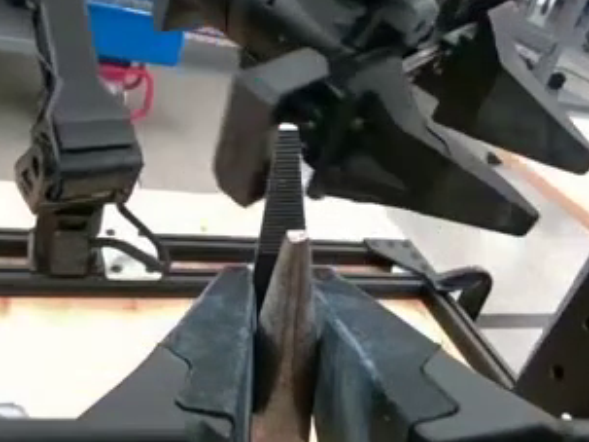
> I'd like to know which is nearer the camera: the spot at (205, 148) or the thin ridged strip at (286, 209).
The thin ridged strip at (286, 209) is nearer the lens.
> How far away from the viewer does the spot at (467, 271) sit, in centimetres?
The camera is 68.0 cm from the spot at (467, 271).
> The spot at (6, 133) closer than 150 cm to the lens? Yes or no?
No
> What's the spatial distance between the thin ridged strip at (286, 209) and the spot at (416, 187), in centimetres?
Around 14.7 cm, point to point.
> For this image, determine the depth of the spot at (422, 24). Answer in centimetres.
Close to 26.7 cm.
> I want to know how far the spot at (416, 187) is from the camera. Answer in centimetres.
Around 24.1 cm.
